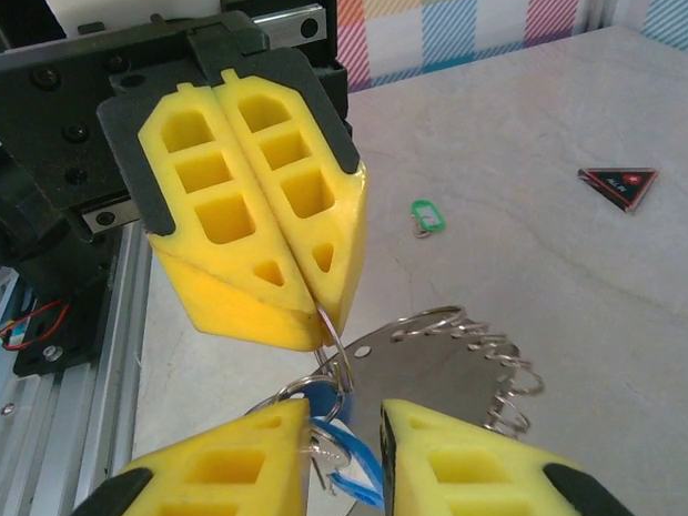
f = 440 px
In this image, which is closer: the spot at pixel (549,463) or the spot at pixel (630,94)?
A) the spot at pixel (549,463)
B) the spot at pixel (630,94)

A)

In this image, which is closer: the spot at pixel (367,94) or the spot at pixel (8,439)?
A) the spot at pixel (8,439)
B) the spot at pixel (367,94)

A)

In this image, which is closer: the spot at pixel (546,104) or the spot at pixel (39,56)?
A) the spot at pixel (546,104)
B) the spot at pixel (39,56)

B)

Quick check: how far is the spot at pixel (8,439) from the spot at pixel (549,463)?
A) 19.3 centimeters
B) 39.1 centimeters

B)

Distance from the spot at pixel (39,56) to the spot at pixel (367,94)?
A) 56.4 centimeters
B) 86.1 centimeters

A)

camera to the spot at pixel (608,342) distance pls
A) 65.6 centimeters
B) 30.4 centimeters

B)

Between the spot at pixel (546,104) and the spot at pixel (630,94), what's the distance?
A) 9.7 centimeters
B) 14.9 centimeters
C) 23.1 centimeters

A)

